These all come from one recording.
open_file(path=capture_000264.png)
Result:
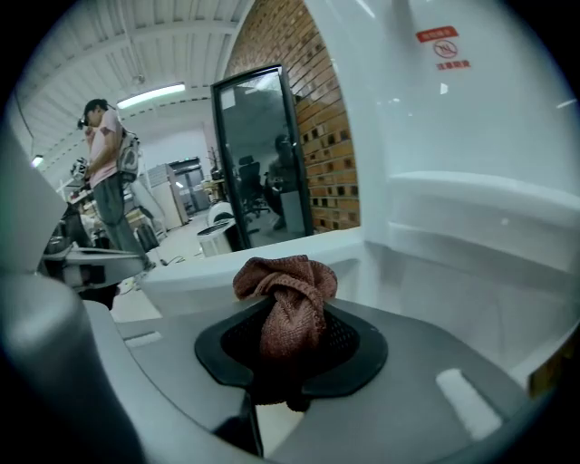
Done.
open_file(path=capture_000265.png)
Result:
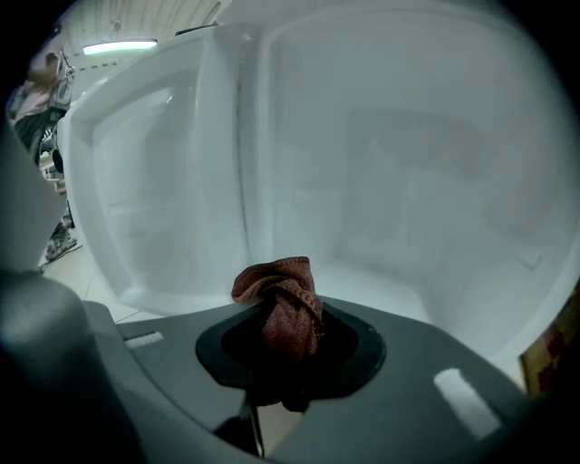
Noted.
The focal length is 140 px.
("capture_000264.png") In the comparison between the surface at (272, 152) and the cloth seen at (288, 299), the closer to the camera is the cloth seen at (288, 299).
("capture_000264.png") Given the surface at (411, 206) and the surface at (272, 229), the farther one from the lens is the surface at (272, 229).
